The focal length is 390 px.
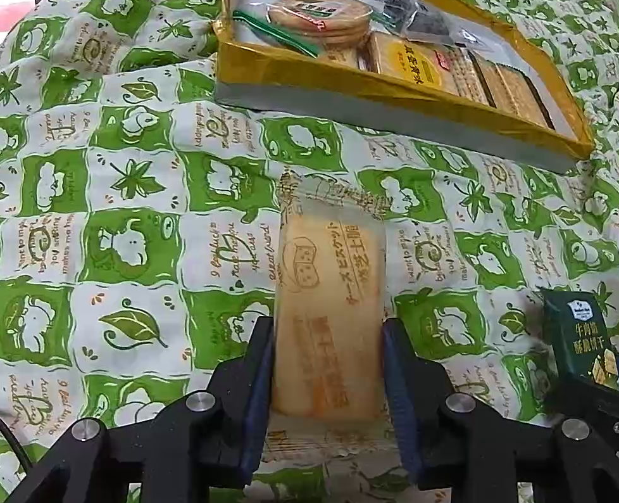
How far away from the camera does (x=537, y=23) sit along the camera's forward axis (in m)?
0.348

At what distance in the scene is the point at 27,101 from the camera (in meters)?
0.178

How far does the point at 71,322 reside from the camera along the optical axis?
13.4cm

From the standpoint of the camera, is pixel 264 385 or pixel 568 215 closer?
pixel 264 385

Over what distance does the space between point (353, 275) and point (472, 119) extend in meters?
0.154

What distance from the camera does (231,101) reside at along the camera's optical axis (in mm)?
208

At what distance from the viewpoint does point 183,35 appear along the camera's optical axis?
8.63 inches

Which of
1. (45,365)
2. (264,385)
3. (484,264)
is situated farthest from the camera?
(484,264)

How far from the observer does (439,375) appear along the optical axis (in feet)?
0.295

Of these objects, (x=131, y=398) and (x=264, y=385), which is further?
(x=131, y=398)

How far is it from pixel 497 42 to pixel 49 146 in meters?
0.427

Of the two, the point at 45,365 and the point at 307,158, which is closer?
the point at 45,365

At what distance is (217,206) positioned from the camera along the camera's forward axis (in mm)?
180

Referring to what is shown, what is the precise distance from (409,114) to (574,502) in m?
0.211

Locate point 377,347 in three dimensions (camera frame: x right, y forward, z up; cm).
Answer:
(2.1, 11.5, -3.0)

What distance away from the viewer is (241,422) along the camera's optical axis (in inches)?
3.05

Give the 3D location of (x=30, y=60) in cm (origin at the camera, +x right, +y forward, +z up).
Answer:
(-17.6, 17.2, 11.3)

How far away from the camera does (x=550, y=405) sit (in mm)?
160

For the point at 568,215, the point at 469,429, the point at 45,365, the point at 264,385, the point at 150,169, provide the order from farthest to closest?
the point at 568,215, the point at 150,169, the point at 45,365, the point at 264,385, the point at 469,429

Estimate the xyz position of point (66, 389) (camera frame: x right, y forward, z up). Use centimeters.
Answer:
(-9.5, 12.4, -5.6)

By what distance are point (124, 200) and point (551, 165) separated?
0.298 metres

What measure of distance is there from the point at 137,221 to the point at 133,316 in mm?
44

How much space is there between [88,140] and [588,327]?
0.894ft
